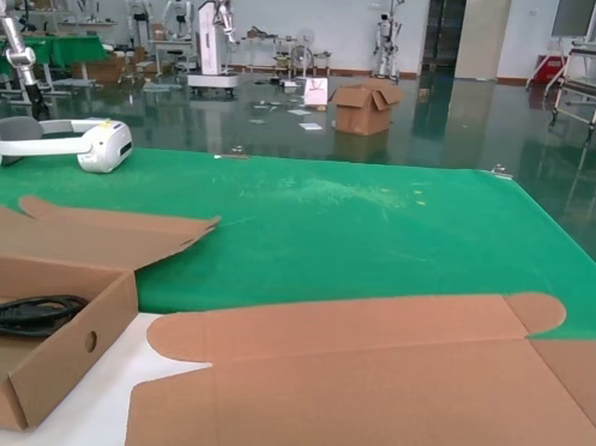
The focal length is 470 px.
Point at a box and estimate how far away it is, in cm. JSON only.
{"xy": [365, 103], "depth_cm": 357.4}
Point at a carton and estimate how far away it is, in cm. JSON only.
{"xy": [349, 431], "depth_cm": 34.5}
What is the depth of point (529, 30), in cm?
558.3
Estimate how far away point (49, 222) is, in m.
0.644
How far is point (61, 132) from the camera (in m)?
0.946
